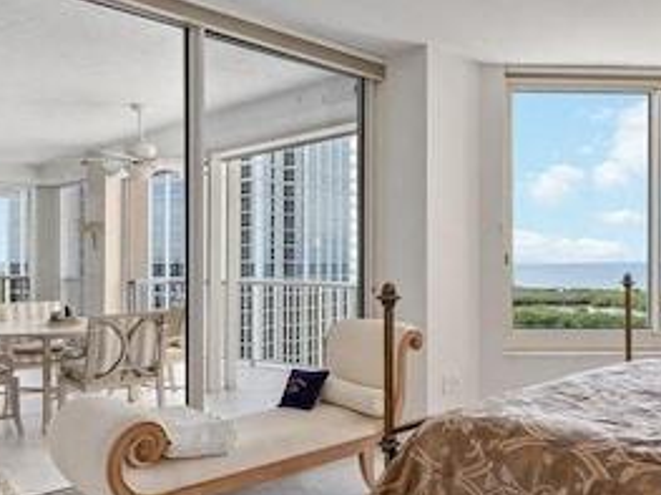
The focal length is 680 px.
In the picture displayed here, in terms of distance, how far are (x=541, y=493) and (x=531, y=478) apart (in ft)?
0.16

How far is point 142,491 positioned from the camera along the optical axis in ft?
9.14

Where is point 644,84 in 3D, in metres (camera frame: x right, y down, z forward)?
(2.28, -1.18, 4.61)

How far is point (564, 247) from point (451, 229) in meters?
0.93

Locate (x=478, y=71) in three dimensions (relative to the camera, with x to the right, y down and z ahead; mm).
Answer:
(1081, -1256, 4746)

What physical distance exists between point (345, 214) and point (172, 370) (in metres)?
1.61

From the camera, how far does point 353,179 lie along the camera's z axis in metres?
4.82

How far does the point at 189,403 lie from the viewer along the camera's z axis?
3844 millimetres

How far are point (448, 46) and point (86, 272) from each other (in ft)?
8.42

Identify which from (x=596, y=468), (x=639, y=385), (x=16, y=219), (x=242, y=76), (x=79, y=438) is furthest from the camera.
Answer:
(x=242, y=76)

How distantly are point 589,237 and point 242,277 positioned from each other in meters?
2.49

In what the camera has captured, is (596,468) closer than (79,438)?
Yes

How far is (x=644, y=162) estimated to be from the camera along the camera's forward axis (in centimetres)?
469

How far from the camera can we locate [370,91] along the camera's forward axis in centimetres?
478

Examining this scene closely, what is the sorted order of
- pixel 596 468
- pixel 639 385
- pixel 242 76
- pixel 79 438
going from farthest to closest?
pixel 242 76, pixel 79 438, pixel 639 385, pixel 596 468

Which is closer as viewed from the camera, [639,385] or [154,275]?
[639,385]

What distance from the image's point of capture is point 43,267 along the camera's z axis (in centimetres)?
371

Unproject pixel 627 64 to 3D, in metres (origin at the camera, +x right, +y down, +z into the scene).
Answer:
(2.11, -1.30, 4.53)

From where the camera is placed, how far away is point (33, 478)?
347 centimetres

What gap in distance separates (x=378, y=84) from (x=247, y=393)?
226 centimetres

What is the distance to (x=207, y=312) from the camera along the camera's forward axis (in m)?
4.10

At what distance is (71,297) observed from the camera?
3729 millimetres

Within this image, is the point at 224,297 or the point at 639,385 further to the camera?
the point at 224,297
